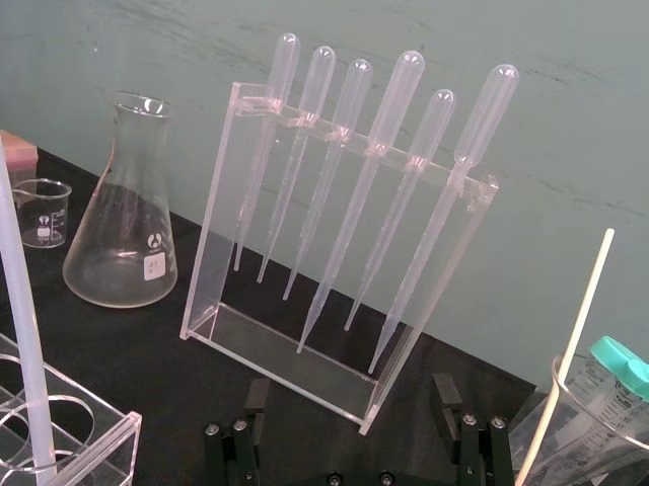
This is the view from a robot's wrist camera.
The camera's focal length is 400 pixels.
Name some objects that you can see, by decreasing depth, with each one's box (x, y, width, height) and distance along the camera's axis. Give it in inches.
- pink box: [0, 131, 38, 54], 14.6 in
- small glass beaker: [12, 178, 60, 70], 12.9 in
- glass erlenmeyer flask: [63, 93, 114, 215], 11.6 in
- clear acrylic pipette rack: [181, 39, 317, 395], 11.4 in
- plastic transfer pipette: [234, 33, 66, 238], 8.9 in
- plastic transfer pipette: [258, 46, 78, 236], 8.6 in
- small glass beaker: [512, 356, 137, 130], 8.5 in
- plastic transfer pipette: [283, 59, 89, 241], 8.3 in
- plastic transfer pipette: [345, 89, 109, 241], 8.0 in
- plastic transfer pipette: [297, 51, 128, 301], 7.8 in
- plastic transfer pipette: [368, 65, 150, 309], 7.8 in

